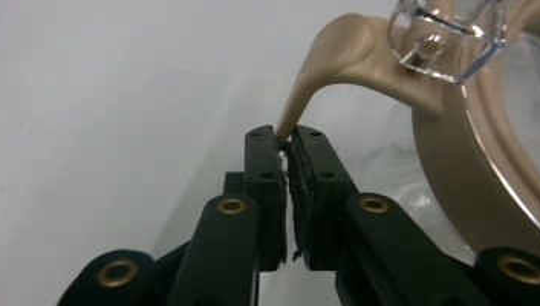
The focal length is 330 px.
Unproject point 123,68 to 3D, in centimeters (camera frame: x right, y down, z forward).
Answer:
(-7.4, -4.3, 16.4)

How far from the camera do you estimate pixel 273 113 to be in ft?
0.537

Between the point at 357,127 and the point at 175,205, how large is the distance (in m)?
0.095

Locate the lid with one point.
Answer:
(447,29)

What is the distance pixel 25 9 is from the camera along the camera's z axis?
0.173 metres

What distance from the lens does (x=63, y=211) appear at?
131 mm

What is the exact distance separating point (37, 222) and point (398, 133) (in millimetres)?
166

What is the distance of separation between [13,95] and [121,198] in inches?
2.95

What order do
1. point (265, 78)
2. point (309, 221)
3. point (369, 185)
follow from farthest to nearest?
1. point (265, 78)
2. point (369, 185)
3. point (309, 221)

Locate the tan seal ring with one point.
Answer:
[455,167]

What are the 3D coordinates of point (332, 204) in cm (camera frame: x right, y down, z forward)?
(1.5, 1.3, 8.1)

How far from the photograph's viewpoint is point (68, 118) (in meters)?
0.149

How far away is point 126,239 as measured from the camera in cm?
13.0

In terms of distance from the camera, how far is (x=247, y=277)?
5.4 cm

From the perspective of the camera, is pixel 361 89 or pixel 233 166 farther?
pixel 361 89

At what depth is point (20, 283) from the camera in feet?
0.388

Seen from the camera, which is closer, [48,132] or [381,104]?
[48,132]

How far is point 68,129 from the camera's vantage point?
147 millimetres

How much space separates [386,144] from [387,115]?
0.056ft
